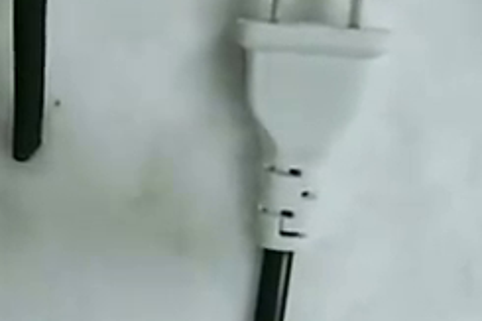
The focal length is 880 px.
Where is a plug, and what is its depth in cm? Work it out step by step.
Location: (303, 65)
Endpoints: (249, 59), (358, 103)
Size in pixels = sqrt((358 - 249)**2 + (103 - 59)**2) = 118 px
True size ~ 2.0 cm
Depth = focal length * true size / size in pixels = 880 * 2.0 / 118 = 14.9 cm
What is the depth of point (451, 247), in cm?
15.8
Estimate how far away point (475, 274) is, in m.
0.159
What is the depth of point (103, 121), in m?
0.156
